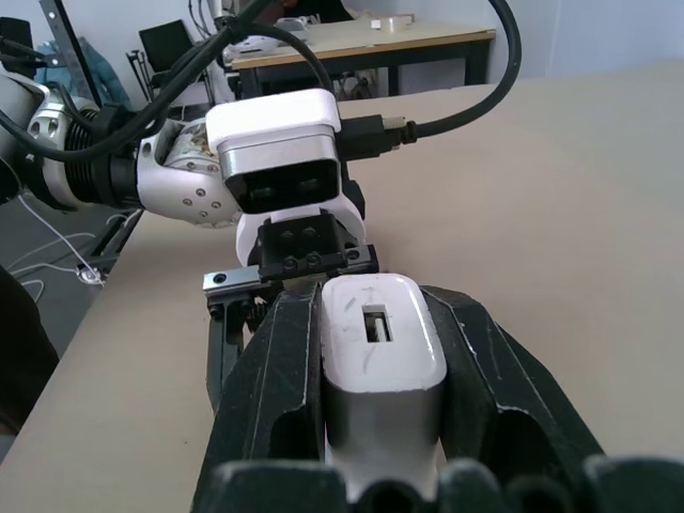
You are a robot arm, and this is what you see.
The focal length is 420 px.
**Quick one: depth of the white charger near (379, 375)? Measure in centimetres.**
7.1 centimetres

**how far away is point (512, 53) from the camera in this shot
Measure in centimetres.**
19.3 centimetres

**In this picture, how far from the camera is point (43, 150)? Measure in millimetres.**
213 millimetres

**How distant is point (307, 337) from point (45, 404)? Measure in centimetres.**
20.3 centimetres

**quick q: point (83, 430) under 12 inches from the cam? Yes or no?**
yes

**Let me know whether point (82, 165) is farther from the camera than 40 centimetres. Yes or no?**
no

